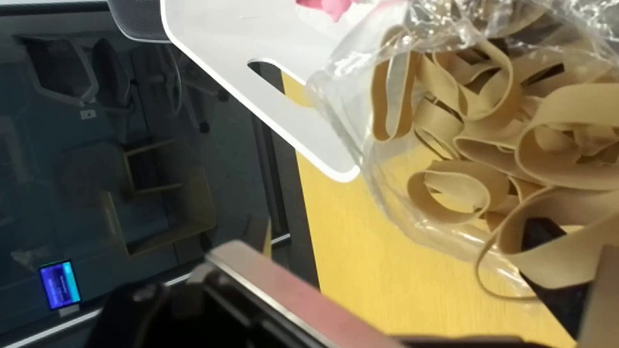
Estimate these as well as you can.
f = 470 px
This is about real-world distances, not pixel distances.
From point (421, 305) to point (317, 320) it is 454mm.
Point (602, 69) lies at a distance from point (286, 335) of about 131mm.
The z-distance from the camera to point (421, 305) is 512mm.
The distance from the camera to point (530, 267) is 151mm.
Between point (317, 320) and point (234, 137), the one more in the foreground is point (317, 320).
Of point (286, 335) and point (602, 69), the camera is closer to point (286, 335).
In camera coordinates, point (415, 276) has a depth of 510mm.
